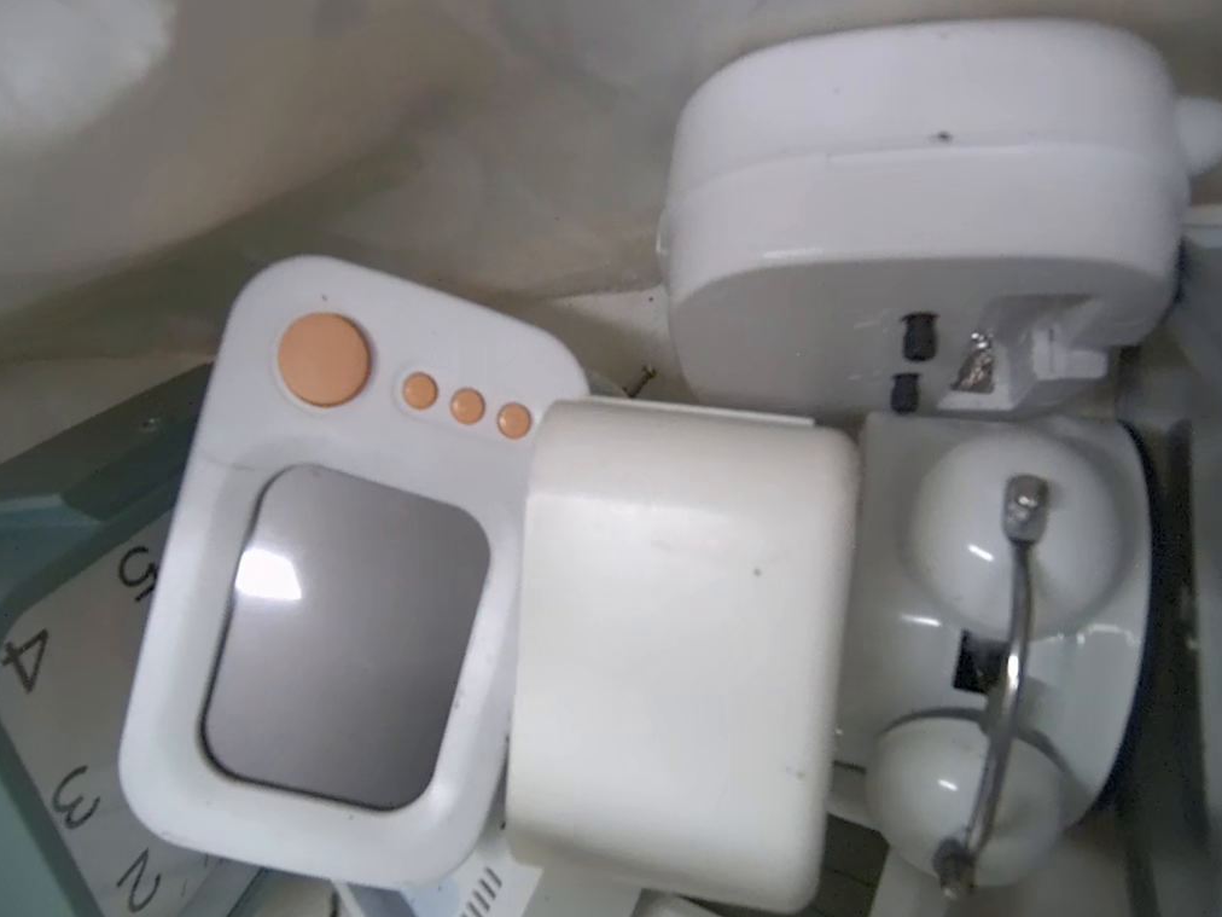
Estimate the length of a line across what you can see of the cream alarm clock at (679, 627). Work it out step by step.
Physical span ≈ 6.3 cm
Edges: (653, 886), (701, 414)
Span in pixels = √((701 - 653)² + (886 - 414)²) = 474 px
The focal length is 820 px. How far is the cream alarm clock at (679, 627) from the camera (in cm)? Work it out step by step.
Depth = focal length · physical span / span in pixels = 820 · 6.3 / 474 = 10.9 cm
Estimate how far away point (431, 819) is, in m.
0.14
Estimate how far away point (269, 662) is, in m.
0.14
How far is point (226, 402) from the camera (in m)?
0.13
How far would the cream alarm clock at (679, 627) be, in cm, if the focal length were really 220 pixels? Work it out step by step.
Depth = focal length · physical span / span in pixels = 220 · 6.3 / 474 = 2.9 cm
